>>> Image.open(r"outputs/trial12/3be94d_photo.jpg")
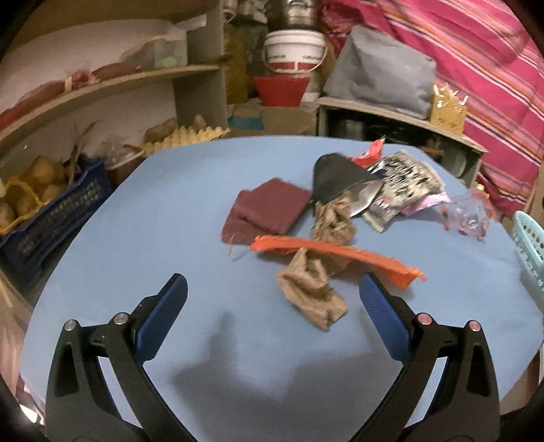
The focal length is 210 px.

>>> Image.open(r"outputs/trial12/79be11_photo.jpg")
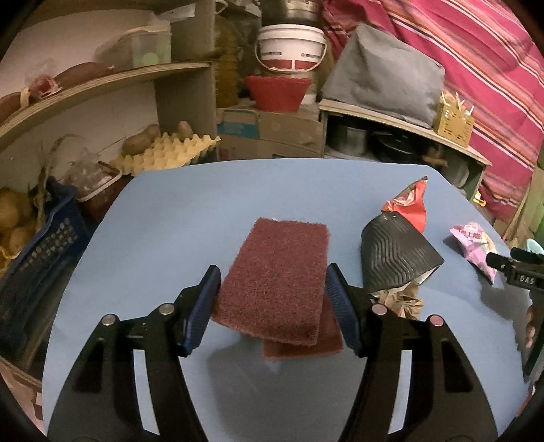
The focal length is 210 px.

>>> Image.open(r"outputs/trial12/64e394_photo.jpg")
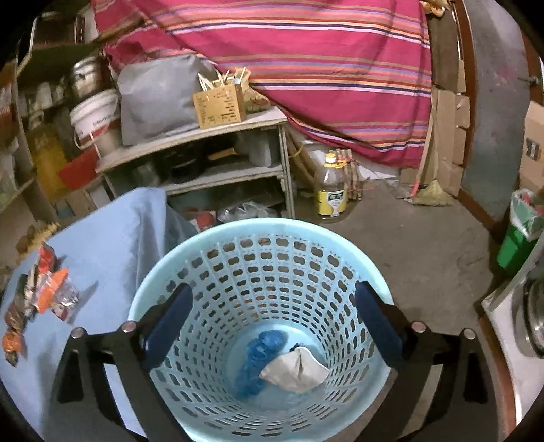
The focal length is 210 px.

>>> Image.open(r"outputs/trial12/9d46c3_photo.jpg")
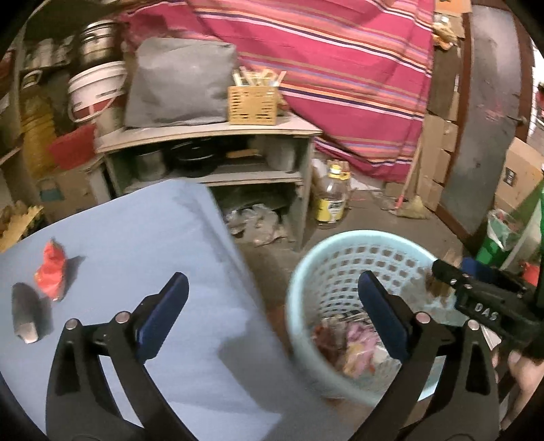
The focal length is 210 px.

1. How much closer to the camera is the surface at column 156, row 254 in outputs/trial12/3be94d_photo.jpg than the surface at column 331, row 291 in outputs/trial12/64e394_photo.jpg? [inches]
2.2 inches
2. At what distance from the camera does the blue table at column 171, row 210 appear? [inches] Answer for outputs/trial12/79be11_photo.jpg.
10.8 inches
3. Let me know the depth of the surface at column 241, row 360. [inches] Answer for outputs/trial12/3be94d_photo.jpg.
4.7 inches
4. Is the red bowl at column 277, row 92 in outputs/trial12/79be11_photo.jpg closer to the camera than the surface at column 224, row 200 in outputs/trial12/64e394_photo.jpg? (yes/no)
Yes
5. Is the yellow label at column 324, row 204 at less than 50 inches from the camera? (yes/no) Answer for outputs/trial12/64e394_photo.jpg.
Yes
